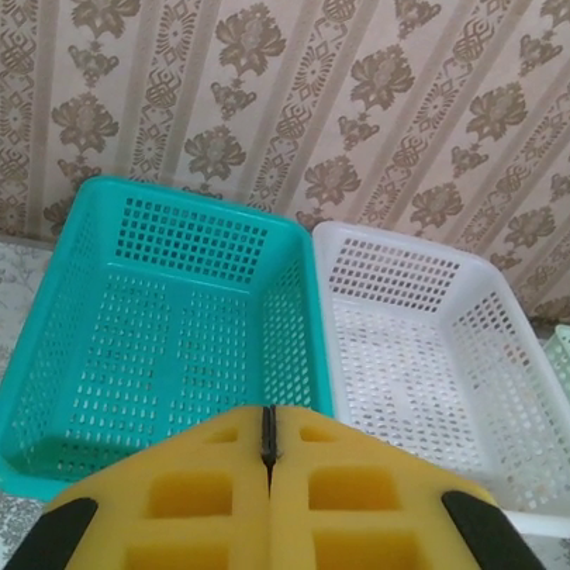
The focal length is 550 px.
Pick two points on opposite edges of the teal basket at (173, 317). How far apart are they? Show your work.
Actual span ≈ 26.2 cm
Edges: (26, 324), (331, 403)
Apparent span = sqrt((331 - 26)^2 + (403 - 324)^2) = 315 px
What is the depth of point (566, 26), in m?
0.535
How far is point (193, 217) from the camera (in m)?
0.631
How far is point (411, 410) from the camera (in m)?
0.624
